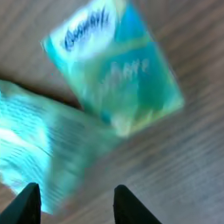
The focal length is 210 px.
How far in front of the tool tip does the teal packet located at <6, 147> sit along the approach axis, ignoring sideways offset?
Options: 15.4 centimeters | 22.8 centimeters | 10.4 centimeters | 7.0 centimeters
7.0 centimeters
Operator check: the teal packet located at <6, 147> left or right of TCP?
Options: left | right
left
